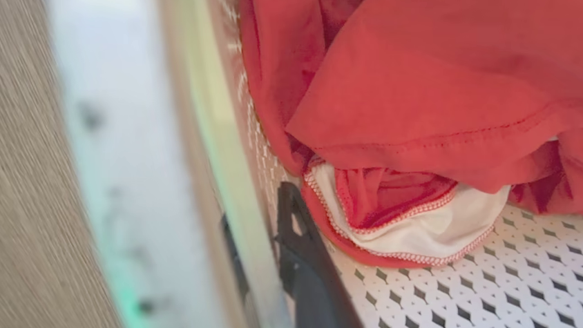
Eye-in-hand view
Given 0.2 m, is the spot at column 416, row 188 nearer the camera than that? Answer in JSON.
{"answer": true}
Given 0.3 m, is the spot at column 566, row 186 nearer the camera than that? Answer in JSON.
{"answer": true}
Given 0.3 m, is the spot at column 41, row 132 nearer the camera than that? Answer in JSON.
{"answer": true}
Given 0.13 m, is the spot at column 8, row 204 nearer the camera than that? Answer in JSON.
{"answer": false}
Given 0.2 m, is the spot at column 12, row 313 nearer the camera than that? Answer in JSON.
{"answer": false}
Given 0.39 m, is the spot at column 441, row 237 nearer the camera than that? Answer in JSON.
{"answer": true}
